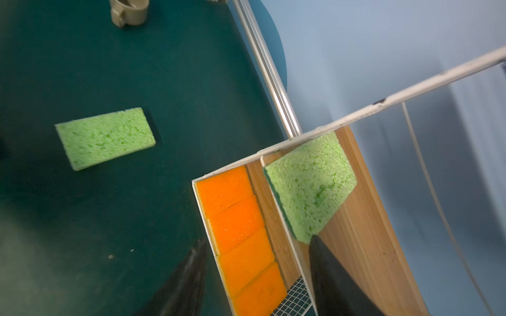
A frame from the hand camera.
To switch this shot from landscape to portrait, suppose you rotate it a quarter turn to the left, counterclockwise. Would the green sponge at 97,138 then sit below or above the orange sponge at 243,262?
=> Below
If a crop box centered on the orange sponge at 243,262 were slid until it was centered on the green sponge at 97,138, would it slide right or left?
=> Left
